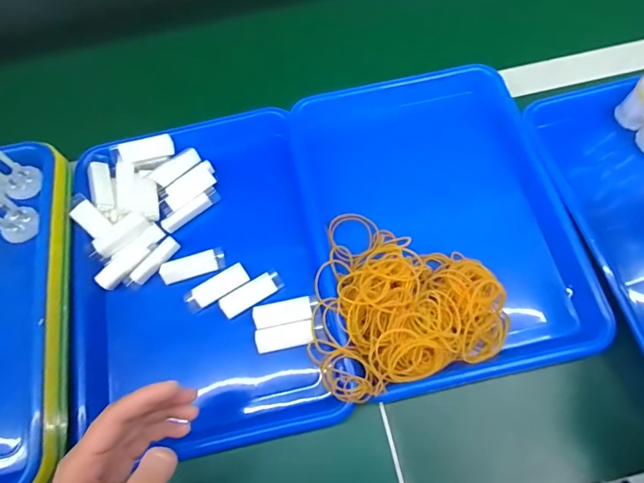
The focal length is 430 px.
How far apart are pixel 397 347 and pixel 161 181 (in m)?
0.298

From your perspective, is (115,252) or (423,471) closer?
(115,252)

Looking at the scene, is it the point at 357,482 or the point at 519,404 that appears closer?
the point at 357,482

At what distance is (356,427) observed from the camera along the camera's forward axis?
0.416m

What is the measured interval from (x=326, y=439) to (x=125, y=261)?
267 mm

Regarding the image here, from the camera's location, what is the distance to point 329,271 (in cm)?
40.6

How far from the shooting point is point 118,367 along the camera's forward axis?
0.410 meters

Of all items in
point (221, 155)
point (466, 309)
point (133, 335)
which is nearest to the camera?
point (466, 309)

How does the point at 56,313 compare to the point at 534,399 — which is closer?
the point at 56,313

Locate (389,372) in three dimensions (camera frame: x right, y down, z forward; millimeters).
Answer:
(58, 111, 362)

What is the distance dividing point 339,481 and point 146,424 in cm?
20.0

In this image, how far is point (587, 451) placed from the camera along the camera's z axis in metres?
0.409

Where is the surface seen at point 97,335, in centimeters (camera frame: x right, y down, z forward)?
(-21.9, 9.2, 41.5)

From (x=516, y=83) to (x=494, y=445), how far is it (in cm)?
44.2

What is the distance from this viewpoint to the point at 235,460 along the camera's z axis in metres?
0.397

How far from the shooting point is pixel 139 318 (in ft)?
1.406

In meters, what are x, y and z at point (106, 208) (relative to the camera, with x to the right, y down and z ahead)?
(-0.227, -0.035, 0.448)

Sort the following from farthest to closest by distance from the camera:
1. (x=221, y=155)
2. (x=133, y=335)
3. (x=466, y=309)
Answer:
(x=221, y=155) → (x=133, y=335) → (x=466, y=309)

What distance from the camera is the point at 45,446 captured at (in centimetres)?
35.1

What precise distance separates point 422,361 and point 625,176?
0.372 m

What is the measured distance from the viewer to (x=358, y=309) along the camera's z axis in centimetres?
38.3

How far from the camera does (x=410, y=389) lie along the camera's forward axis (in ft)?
1.236

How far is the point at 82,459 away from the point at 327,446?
0.222m
